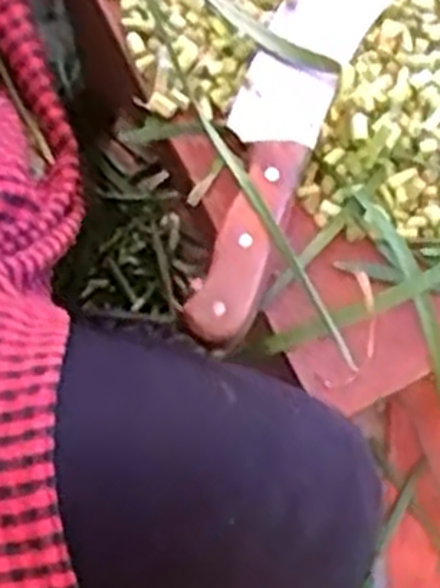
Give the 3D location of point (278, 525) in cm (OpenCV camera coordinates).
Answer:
(2.2, 9.0, 37.8)

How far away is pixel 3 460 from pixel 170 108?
252 millimetres

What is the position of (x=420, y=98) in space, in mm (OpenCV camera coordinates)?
(110, -107, 549)

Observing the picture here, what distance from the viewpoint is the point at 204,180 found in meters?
0.561

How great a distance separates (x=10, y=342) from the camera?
17.28 inches

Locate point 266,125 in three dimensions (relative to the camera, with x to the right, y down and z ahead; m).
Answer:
(0.027, -0.092, 0.560)

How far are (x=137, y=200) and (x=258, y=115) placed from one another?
0.341 metres

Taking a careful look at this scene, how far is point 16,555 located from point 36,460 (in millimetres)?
37

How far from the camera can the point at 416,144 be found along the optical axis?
0.546 m

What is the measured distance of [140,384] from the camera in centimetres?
42.7

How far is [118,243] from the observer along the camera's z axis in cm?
88.4

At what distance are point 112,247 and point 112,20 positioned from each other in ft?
1.008

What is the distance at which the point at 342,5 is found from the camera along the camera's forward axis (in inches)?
23.00

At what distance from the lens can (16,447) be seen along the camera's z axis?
40.0 centimetres

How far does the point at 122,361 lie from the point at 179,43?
0.723 ft

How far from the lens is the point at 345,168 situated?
550 millimetres

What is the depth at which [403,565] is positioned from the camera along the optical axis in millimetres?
800
